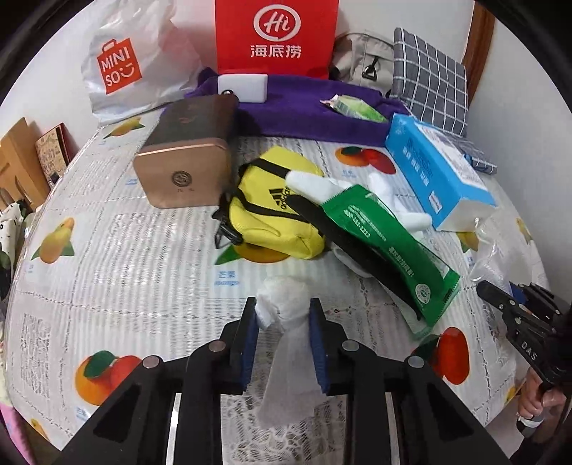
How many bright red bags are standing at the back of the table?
There is one bright red bag at the back of the table.
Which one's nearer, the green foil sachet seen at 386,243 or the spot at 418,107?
the green foil sachet seen at 386,243
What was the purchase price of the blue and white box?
The price of the blue and white box cannot be determined from the photo.
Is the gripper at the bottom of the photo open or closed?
The gripper is open, as its two black fingers are visibly apart.
